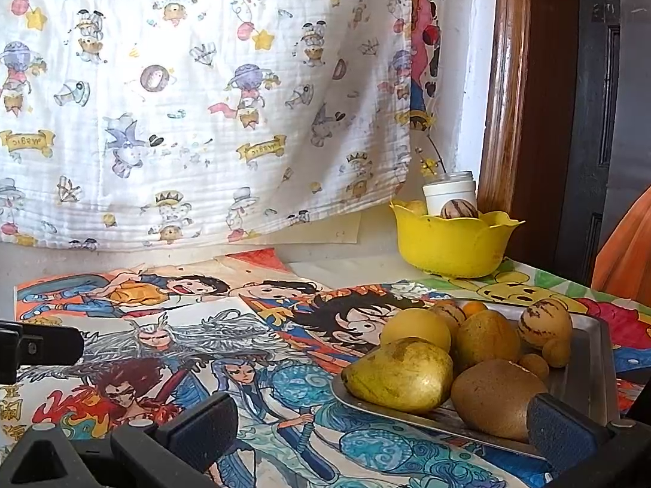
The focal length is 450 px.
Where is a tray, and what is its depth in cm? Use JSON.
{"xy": [584, 385], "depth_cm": 34.8}
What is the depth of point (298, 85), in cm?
54.3
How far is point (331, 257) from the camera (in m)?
0.708
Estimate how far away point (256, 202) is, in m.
0.569
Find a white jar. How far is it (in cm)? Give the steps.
Position in the image: (458, 185)
Edge pixels: (425, 198), (476, 188)
Apparent size = sqrt((476 - 425)^2 + (198 - 188)^2) = 52 px
True size: about 8.0 cm
Distance from the camera = focal length * true size / apparent size = 450 * 8.0 / 52 = 69.2 cm
